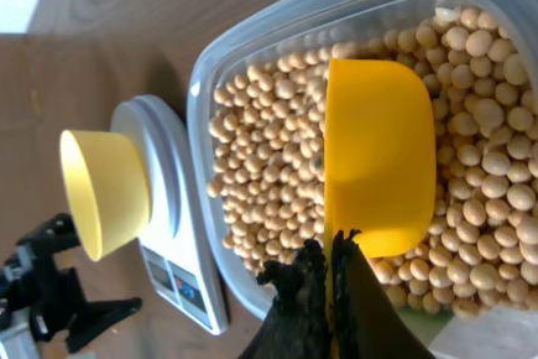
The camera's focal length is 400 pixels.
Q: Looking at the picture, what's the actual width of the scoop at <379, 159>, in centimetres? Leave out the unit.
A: 3.2
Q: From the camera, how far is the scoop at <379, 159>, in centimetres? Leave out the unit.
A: 10.9
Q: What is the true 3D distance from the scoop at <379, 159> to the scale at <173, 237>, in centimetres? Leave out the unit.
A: 30.2
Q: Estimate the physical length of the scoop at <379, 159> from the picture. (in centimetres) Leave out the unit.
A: 5.6
